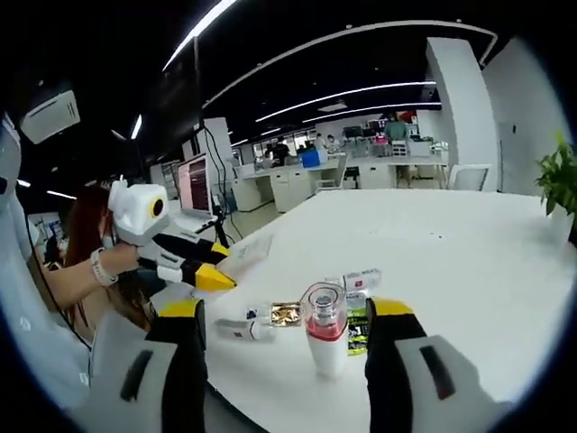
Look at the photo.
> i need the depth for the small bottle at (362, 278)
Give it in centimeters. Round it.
36 centimeters.
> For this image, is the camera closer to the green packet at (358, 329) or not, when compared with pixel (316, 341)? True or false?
False.
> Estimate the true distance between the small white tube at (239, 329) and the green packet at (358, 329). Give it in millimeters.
207 millimeters.
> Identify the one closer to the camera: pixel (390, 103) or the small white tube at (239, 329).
The small white tube at (239, 329).
